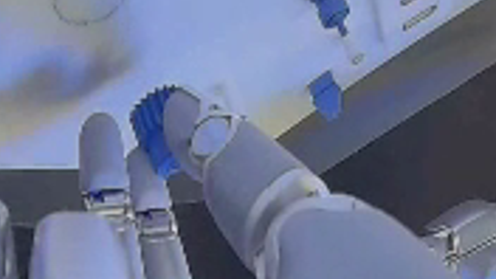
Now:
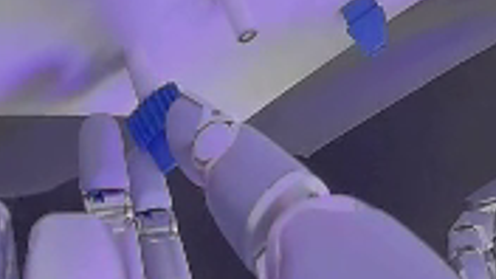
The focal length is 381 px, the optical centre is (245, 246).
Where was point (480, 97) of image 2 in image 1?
[441, 139]
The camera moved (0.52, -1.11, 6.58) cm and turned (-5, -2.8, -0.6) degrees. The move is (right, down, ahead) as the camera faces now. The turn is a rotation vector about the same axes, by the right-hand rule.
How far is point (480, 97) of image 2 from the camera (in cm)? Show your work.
Same point in image 1: (441, 139)
Lens distortion: too large to triangulate
Estimated depth ≈ 57.8 cm
